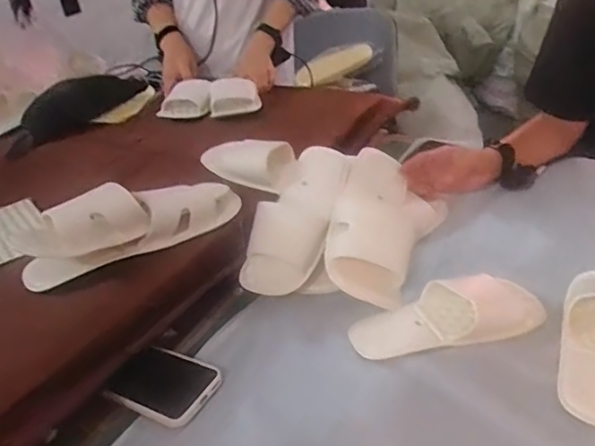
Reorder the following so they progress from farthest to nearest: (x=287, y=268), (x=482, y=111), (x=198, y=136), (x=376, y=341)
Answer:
1. (x=482, y=111)
2. (x=198, y=136)
3. (x=287, y=268)
4. (x=376, y=341)

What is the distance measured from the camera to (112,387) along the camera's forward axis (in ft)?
2.001

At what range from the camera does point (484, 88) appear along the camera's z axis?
2613 mm

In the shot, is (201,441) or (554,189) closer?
(201,441)

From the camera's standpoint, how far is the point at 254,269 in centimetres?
70.6

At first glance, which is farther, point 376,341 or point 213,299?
point 213,299

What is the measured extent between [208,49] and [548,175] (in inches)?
28.72

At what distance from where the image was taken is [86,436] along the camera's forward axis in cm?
56.6

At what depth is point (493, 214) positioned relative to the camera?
2.752 feet

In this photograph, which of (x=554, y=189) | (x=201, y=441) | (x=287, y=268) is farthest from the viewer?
(x=554, y=189)

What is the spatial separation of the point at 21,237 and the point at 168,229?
214 mm

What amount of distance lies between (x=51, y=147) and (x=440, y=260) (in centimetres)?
77.4

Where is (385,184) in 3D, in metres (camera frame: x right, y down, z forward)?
(0.132, -0.058, 0.800)

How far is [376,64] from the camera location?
1666 mm

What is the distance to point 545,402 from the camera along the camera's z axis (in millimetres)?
522

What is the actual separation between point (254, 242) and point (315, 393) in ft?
0.715

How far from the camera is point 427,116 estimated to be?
191.5cm

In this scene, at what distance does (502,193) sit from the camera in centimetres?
87.0

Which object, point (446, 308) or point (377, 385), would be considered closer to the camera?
point (377, 385)

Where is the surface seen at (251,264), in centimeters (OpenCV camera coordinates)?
(-6.1, 5.5, 71.0)

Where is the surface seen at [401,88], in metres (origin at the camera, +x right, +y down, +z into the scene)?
(0.341, -0.441, 1.751)

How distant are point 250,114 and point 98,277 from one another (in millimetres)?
540

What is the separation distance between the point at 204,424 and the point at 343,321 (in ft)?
0.677
